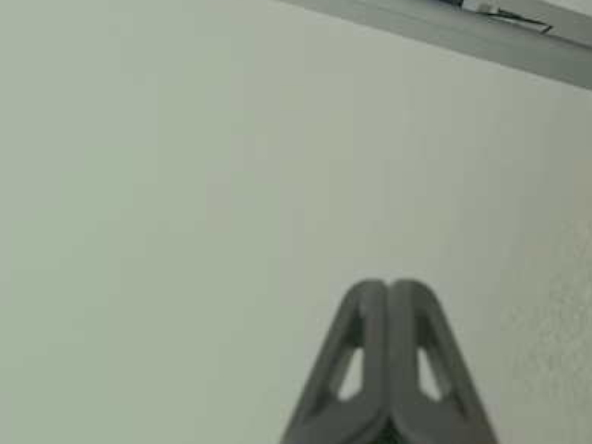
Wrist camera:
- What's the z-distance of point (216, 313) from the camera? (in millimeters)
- 886 millimeters, roughly.
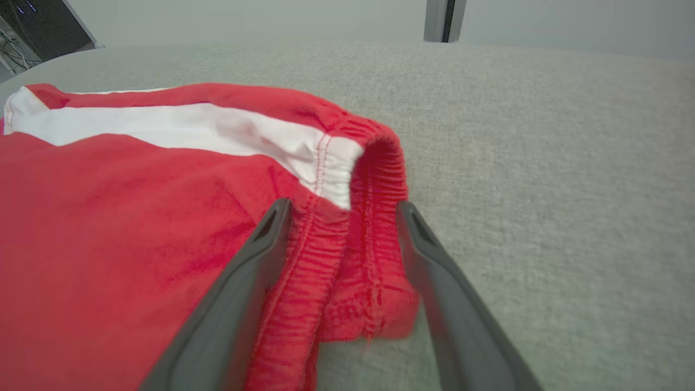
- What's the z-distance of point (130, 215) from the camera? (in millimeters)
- 119 millimeters, roughly.
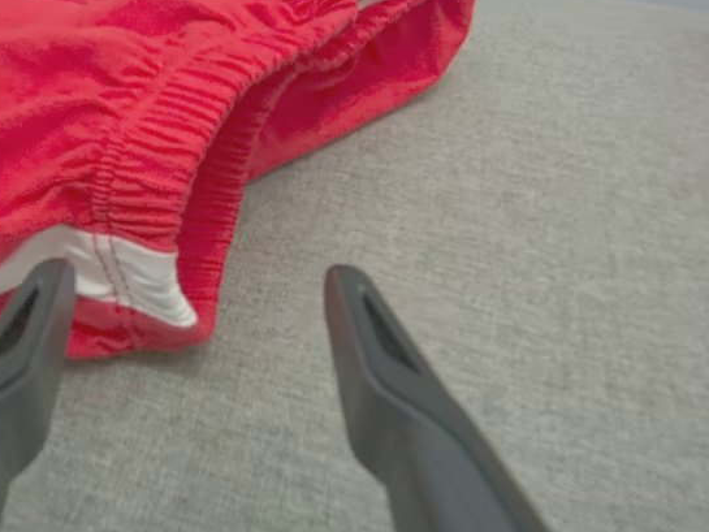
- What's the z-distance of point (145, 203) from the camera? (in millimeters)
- 112 millimeters, roughly.
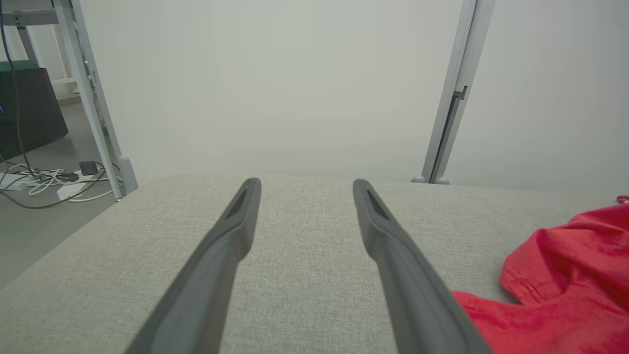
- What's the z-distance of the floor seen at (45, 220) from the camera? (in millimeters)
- 932 millimeters, roughly.
